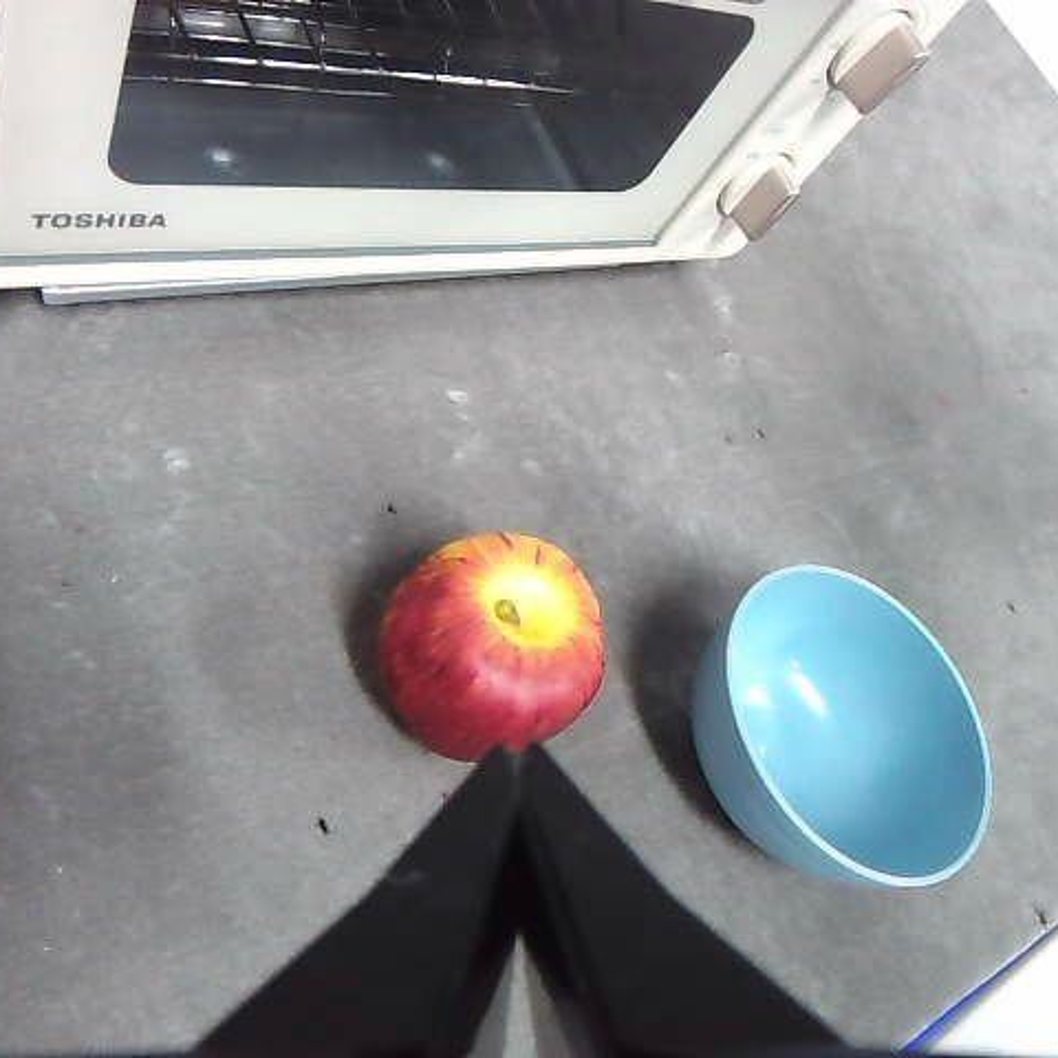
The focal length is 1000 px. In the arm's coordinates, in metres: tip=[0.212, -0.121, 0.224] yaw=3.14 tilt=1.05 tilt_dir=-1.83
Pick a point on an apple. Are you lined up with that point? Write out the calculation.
Apple: at (490, 633)
Going straight down, the gripper lands at: (220, 1054)
Gap right in the picture ≈ 0.051 m
Gap up in the picture ≈ 0.106 m
Picture right, in the arm's axes = (cos(yaw), sin(yaw)) = (cos(3.14), sin(3.14)) = (-1.000, 0.002)
Picture up, in the arm's axes = (-sin(yaw), cos(yaw)) = (-0.002, -1.000)
Move = gap right × picture right + gap up × picture up = 0.051 × (-1.000, 0.002) + 0.106 × (-0.002, -1.000) = (-0.051, -0.106) m
Target = tip + move = (0.212, -0.121) + (-0.051, -0.106) = (0.161, -0.227) m
Distance to move = √((-0.051)² + (-0.106)²) = 0.118 m
Lined up (within 0.02 m)? 0.118 ≥ 0.02, so no
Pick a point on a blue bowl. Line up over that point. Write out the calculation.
Blue bowl: at (838, 728)
Going straight down, the gripper lands at: (220, 1054)
Gap right in the picture ≈ 0.235 m
Gap up in the picture ≈ 0.135 m
Picture right, in the arm's axes = (cos(yaw), sin(yaw)) = (cos(3.14), sin(3.14)) = (-1.000, 0.002)
Picture up, in the arm's axes = (-sin(yaw), cos(yaw)) = (-0.002, -1.000)
Move = gap right × picture right + gap up × picture up = 0.235 × (-1.000, 0.002) + 0.135 × (-0.002, -1.000) = (-0.235, -0.135) m
Target = tip + move = (0.212, -0.121) + (-0.235, -0.135) = (-0.023, -0.256) m
Distance to move = √((-0.235)² + (-0.135)²) = 0.271 m
Lined up before the move (within 0.02 m)? 0.271 ≥ 0.02, so no
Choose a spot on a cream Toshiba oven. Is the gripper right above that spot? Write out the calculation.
Cream Toshiba oven: at (113, 148)
Going straight down, the gripper lands at: (220, 1054)
Gap right in the picture ≈ -0.087 m
Gap up in the picture ≈ 0.222 m
Picture right, in the arm's axes = (cos(yaw), sin(yaw)) = (cos(3.14), sin(3.14)) = (-1.000, 0.002)
Picture up, in the arm's axes = (-sin(yaw), cos(yaw)) = (-0.002, -1.000)
Move = gap right × picture right + gap up × picture up = -0.087 × (-1.000, 0.002) + 0.222 × (-0.002, -1.000) = (0.087, -0.222) m
Target = tip + move = (0.212, -0.121) + (0.087, -0.222) = (0.299, -0.343) m
Distance to move = √(0.087² + (-0.222)²) = 0.238 m
Lined up (within 0.02 m)? 0.238 ≥ 0.02, so no
